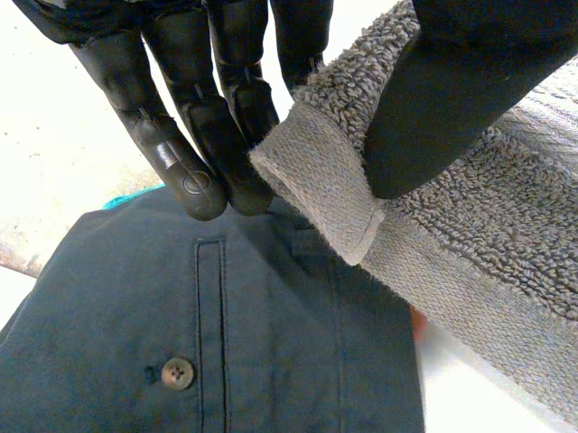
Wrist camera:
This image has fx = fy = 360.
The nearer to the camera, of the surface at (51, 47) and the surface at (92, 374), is the surface at (92, 374).
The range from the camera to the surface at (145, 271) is 0.19 m.
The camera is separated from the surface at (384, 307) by 0.17 m.
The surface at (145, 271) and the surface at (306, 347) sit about 0.09 m from each other.
